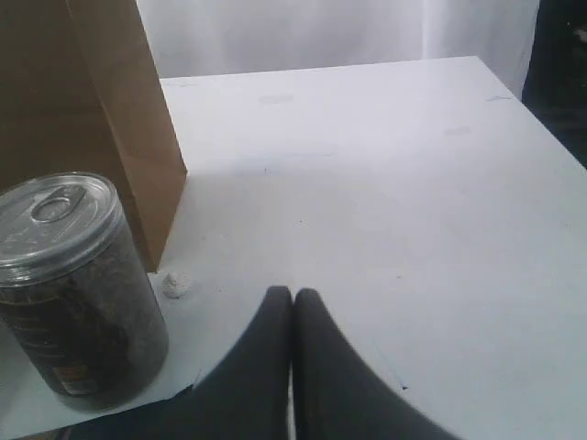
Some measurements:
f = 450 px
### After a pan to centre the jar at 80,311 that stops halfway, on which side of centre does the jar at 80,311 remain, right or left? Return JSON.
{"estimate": "left"}

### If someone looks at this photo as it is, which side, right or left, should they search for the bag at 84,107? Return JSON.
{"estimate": "left"}

